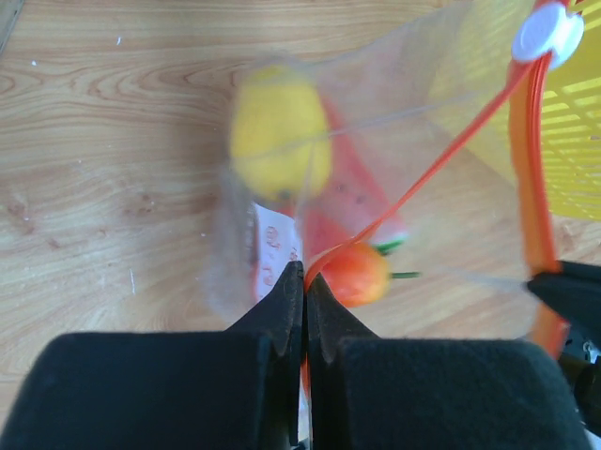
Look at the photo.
What is the distance between the camera and the spot at pixel (387, 304) in inches? A rough figure will do.

It's 16 inches away.

Taking the spot at pixel (141, 254) as the reference, how far behind it is the spot at pixel (376, 306) in depth in inches? A rough figure will do.

4 inches behind.

The spot at pixel (512, 179) — depth in inches? A rough figure will do.

I'd estimate 19 inches.

